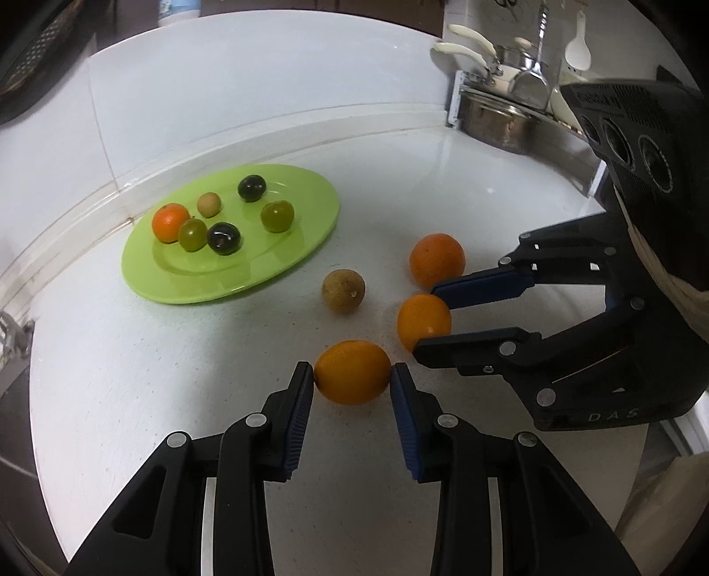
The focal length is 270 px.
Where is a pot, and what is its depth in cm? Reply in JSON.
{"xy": [496, 124], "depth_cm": 45.9}
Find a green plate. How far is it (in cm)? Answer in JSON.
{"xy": [306, 239], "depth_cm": 20.4}
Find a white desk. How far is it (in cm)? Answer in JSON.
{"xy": [133, 377], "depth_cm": 13.8}
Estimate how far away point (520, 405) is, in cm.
13.7
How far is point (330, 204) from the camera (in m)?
0.236
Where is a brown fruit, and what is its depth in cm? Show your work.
Pixel: (344, 291)
Edges: (343, 269), (343, 314)
Size in the image = 314 - 269 = 45 px
Actual size ≈ 2.8 cm
Depth = focal length · actual size / size in the image = 270 · 2.8 / 45 = 16.8 cm
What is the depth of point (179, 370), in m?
0.145
